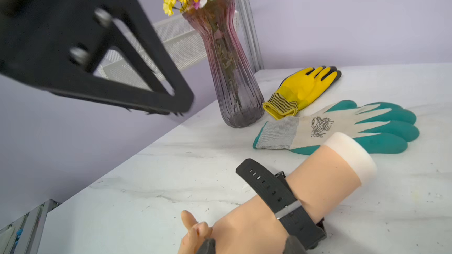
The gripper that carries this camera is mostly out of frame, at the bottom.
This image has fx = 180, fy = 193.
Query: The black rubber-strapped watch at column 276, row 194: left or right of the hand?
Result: right
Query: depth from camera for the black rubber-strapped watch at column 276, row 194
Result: Looks like 14.7 cm.
